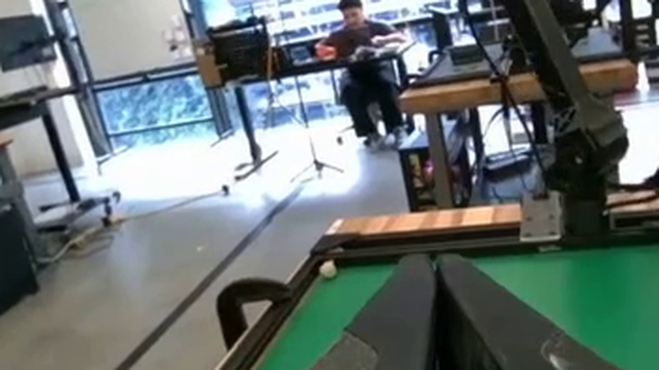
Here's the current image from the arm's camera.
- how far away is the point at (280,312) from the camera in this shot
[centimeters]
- roughly 72.6 centimeters
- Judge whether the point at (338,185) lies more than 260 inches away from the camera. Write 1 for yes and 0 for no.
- 0
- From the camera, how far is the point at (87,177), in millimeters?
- roughly 4959 millimeters
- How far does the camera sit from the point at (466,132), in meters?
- roughly 2.886 meters
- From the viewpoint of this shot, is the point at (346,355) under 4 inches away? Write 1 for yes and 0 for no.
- 1
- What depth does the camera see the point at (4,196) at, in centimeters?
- roughly 333.9 centimeters
